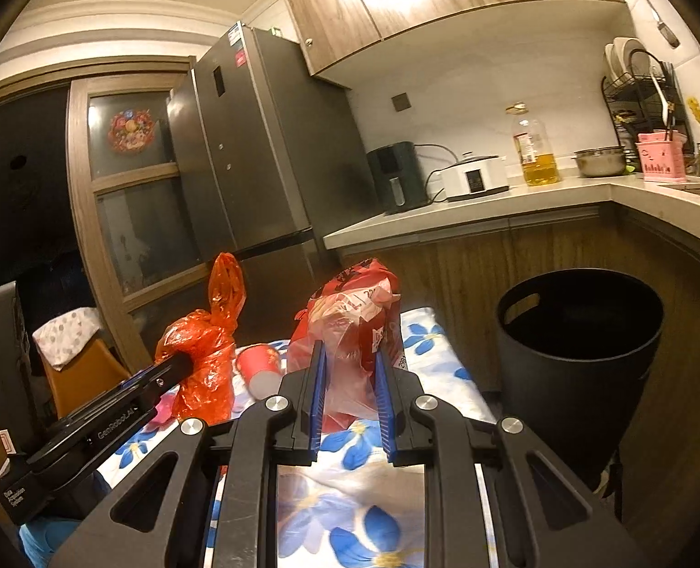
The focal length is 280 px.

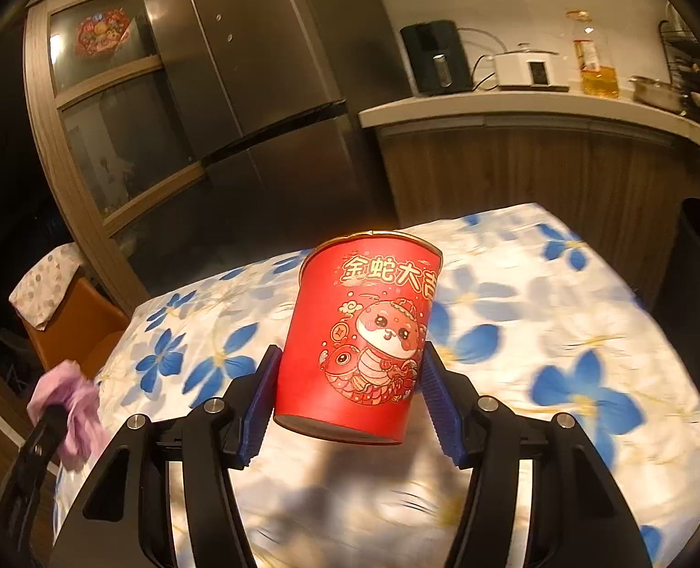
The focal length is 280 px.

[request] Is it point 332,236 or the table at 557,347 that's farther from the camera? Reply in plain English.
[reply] I'd go with point 332,236.
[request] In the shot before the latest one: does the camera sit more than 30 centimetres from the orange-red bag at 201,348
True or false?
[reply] False
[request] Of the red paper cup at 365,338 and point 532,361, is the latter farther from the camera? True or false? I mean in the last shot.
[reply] True
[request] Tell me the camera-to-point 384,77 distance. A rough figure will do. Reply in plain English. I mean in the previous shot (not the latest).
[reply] I'd estimate 118 centimetres.
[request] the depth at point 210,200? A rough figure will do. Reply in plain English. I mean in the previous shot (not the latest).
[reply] The depth is 112 centimetres.
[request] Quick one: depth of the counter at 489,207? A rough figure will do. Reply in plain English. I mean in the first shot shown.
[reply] Depth: 71 centimetres.
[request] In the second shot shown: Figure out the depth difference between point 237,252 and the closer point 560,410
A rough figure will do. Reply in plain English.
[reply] It's 118 centimetres deeper.
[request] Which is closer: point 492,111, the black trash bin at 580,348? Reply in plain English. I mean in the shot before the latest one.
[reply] The black trash bin at 580,348 is the nearer one.
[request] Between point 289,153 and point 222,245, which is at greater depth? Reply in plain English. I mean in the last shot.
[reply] Point 222,245, I'd say.
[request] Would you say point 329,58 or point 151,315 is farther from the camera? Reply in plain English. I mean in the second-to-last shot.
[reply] Point 151,315 is deeper.
